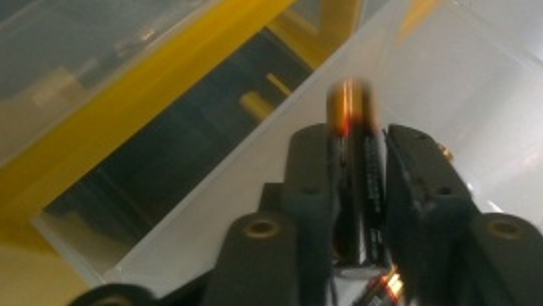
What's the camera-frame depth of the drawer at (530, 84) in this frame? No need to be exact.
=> ~22 centimeters
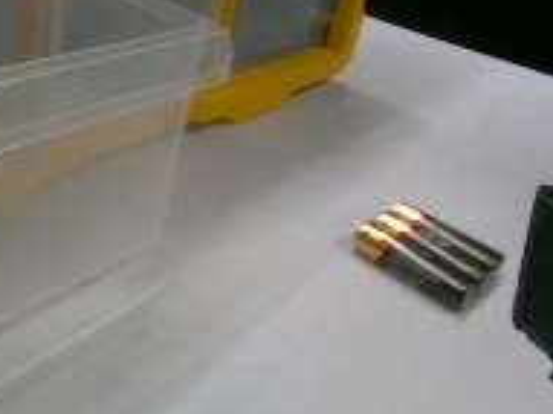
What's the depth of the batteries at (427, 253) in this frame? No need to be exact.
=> ~28 centimeters
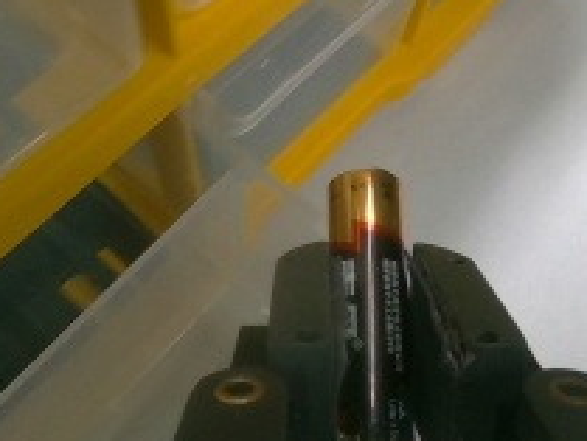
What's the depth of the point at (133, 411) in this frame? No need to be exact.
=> ~21 centimeters
